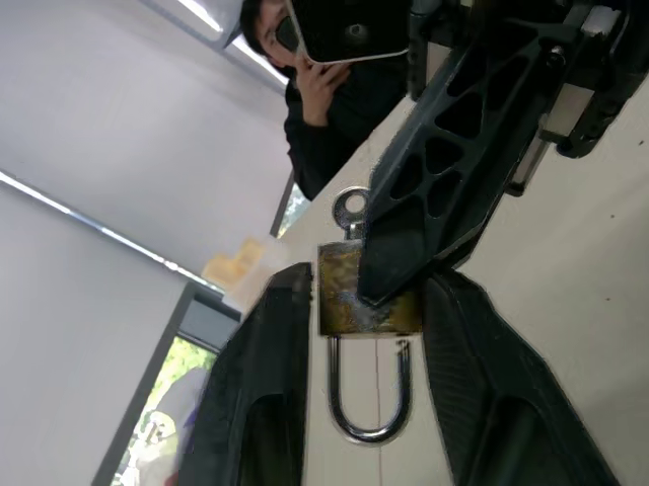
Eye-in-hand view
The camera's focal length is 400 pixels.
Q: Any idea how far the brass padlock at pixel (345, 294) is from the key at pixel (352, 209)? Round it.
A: 3 cm
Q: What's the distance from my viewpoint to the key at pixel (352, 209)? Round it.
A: 12 cm
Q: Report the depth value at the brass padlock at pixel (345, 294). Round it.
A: 10 cm
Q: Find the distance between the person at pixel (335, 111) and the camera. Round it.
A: 92 cm
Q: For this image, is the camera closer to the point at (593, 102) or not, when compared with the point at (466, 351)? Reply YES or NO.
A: NO
